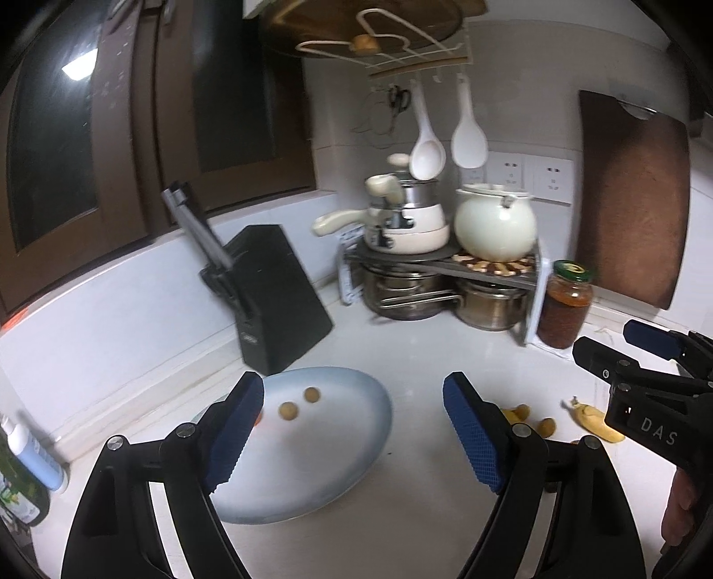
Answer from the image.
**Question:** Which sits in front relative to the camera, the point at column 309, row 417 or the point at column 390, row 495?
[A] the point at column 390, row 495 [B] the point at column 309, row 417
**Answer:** A

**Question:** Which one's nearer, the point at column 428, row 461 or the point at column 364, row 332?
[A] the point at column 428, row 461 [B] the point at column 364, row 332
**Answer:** A

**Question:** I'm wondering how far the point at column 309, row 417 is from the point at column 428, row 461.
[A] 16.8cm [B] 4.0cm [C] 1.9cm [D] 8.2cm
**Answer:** A

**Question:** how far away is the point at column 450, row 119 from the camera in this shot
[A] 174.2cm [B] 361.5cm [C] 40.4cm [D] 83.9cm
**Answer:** C

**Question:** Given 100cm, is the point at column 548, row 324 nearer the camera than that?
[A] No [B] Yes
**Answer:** B

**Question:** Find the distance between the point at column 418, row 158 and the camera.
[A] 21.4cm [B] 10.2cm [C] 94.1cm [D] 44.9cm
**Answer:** D

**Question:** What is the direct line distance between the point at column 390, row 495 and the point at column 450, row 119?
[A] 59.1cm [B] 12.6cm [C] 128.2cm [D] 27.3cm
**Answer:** A

